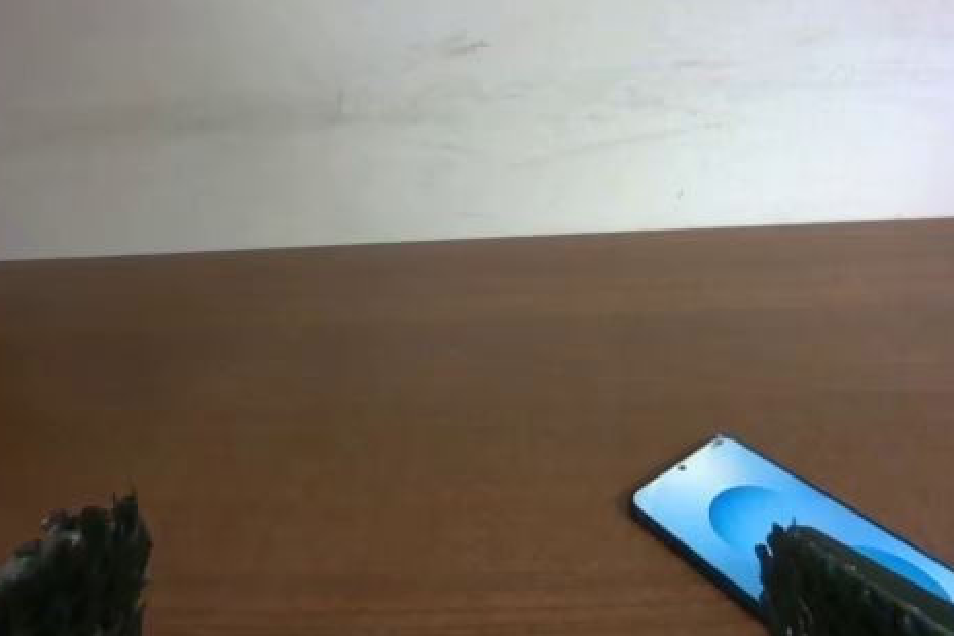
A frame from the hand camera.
Hey, is the phone within 4.8 inches of your fingertips right now? (Y/N) Answer: N.
